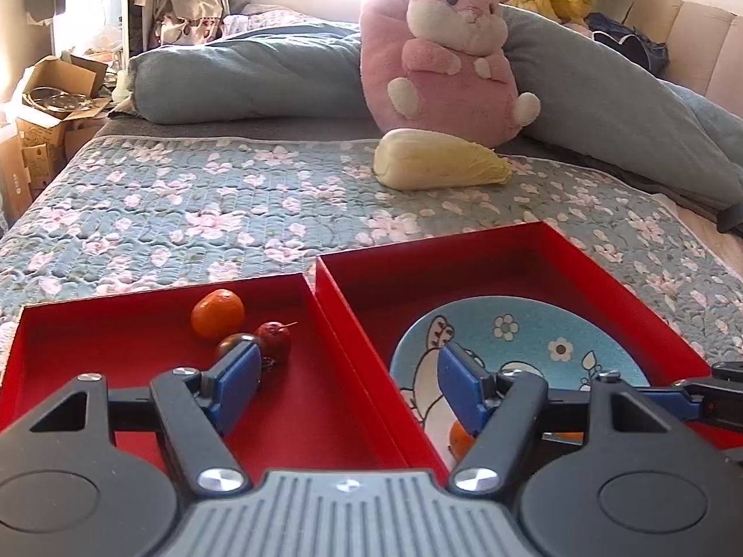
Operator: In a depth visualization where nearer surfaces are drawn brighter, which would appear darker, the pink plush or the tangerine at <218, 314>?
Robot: The pink plush
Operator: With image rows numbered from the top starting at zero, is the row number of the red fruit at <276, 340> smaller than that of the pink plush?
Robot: No
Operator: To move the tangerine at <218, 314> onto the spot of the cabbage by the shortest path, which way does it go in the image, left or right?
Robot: Right
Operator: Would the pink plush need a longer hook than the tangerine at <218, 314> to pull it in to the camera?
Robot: Yes
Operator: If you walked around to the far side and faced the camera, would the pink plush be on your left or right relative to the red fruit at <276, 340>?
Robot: Left
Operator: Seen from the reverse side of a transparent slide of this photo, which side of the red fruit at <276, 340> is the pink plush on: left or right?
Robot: Left
